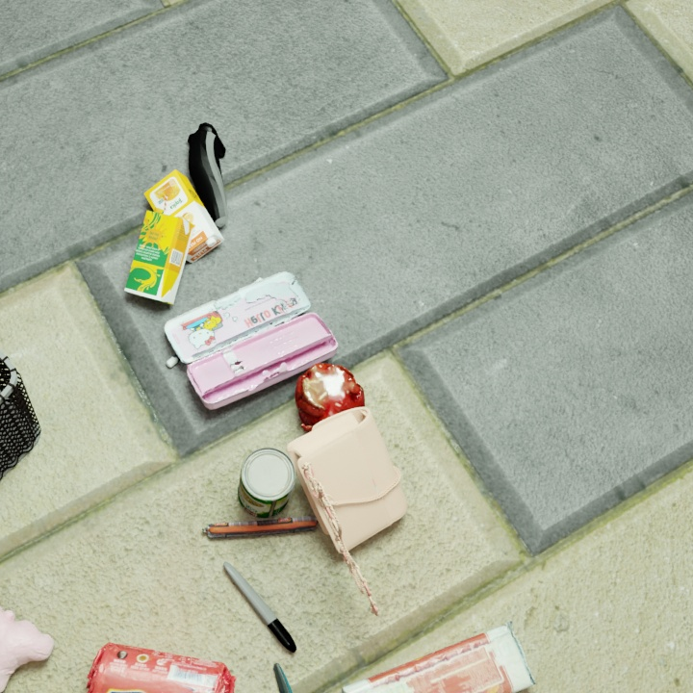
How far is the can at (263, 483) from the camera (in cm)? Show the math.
Endpoints: (266, 447), (266, 518)
Real size: about 8.8 cm
Size in pixels = 518 - 447 = 71 px
Focal length: about 880 px
Depth = focal length * real size / size in pixels = 880 * 8.8 / 71 = 109.1 cm
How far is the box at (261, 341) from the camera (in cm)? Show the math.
Endpoints: (187, 377), (320, 317)
Real size: about 19.7 cm
Size in pixels = sqrt((320 - 187)^2 + (377 - 317)^2) = 146 px
Depth = focal length * real size / size in pixels = 880 * 19.7 / 146 = 118.7 cm
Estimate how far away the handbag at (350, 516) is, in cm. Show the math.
Endpoints: (293, 438), (378, 611)
Real size: about 22.8 cm
Size in pixels = sqrt((378 - 293)^2 + (611 - 438)^2) = 193 px
Depth = focal length * real size / size in pixels = 880 * 22.8 / 193 = 104.0 cm
